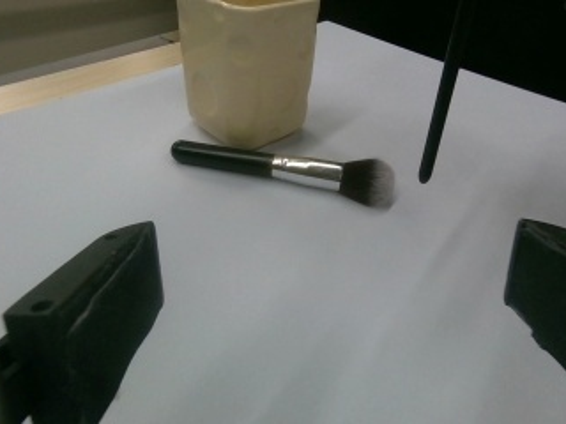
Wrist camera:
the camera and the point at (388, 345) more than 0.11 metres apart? Yes.
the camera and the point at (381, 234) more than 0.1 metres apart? Yes.
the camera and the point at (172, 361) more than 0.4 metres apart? No.
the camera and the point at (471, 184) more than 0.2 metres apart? Yes.
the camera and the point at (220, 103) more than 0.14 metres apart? Yes.
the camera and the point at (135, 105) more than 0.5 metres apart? No.
